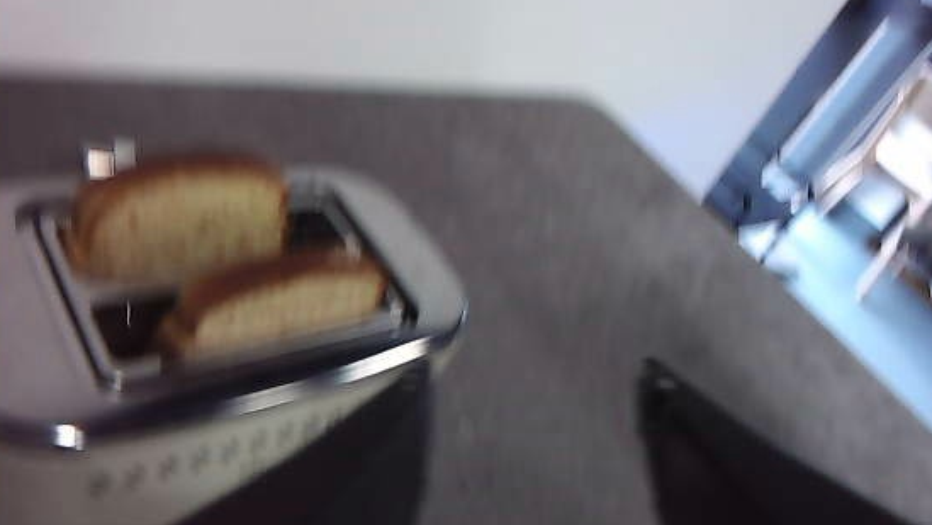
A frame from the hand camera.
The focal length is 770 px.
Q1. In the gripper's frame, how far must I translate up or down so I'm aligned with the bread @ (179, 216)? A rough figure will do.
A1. Move 6 cm down.

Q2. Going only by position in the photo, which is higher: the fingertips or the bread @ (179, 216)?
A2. In the photo, the bread @ (179, 216) appears higher than the fingertips.

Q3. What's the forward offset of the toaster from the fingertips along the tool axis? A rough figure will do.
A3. Close to 14 cm.

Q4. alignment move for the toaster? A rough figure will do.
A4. 17 cm left and 11 cm down.

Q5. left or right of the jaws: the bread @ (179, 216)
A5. Left.

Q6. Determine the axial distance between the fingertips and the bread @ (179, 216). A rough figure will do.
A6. About 24 cm along the axis.

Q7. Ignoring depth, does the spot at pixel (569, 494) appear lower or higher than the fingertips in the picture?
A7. The spot at pixel (569, 494) is lower in the picture.

